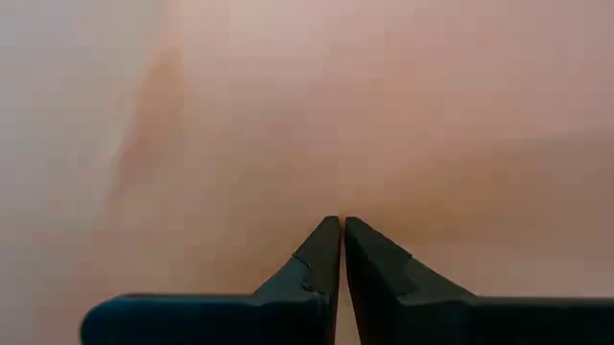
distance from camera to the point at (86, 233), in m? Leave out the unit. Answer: 0.106
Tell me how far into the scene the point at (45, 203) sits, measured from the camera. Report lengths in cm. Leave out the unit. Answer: 10.3
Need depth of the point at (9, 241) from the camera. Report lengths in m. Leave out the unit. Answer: 0.100
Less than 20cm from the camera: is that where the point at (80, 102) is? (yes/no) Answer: yes
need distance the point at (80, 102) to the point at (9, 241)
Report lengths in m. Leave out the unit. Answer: 0.051
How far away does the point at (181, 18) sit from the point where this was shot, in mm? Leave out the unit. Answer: 110
